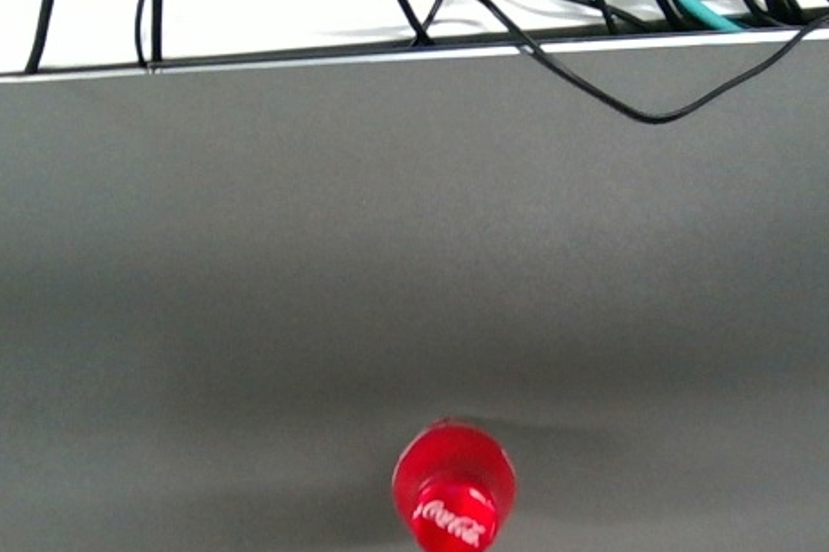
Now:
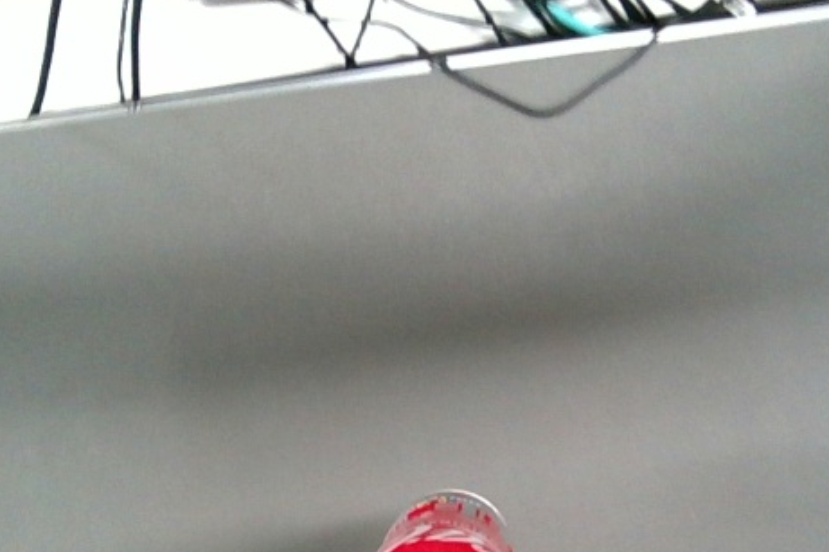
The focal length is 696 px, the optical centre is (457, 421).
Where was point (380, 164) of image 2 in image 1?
[447, 163]
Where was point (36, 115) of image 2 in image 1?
[34, 70]
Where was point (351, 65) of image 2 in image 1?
[423, 40]
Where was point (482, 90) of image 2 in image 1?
[581, 84]
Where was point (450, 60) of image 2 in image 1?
[545, 43]
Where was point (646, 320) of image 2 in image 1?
[756, 384]
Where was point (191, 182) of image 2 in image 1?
[215, 166]
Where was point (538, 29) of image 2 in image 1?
[656, 14]
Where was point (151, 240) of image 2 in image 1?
[160, 232]
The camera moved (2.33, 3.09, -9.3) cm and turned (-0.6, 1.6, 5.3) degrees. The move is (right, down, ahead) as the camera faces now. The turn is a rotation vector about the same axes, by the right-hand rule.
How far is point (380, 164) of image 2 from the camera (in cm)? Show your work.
Same point in image 1: (447, 163)
Lens distortion: small
Corrected for the turn = (447, 163) rotated by (0.6, -1.6, -5.3) degrees = (403, 157)
Shift in x = 403 - 380 = 23 px
Pixels from centre = 403 - 457 = -54 px
Depth = (focal length * move right - pixels from centre * move ahead) / shift = (696 * 2.33 - (-54) * (-9.3)) / 23 = (1621.68 - 502.2) / 23 = 1119.48 / 23 = 48.7 cm
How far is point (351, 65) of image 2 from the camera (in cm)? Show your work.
Same point in image 1: (423, 40)
Lens distortion: small
Corrected for the turn = (423, 40) rotated by (0.6, -1.6, -5.3) degrees = (368, 35)
Shift in y = 35 - 65 = -30 px
Pixels from centre = 35 - 421 = -386 px
Depth = (focal length * move down - pixels from centre * move ahead) / shift = (696 * 3.09 - (-386) * (-9.3)) / (-30) = (2150.64 - 3589.8) / (-30) = -1439.16 / (-30) = 48.0 cm
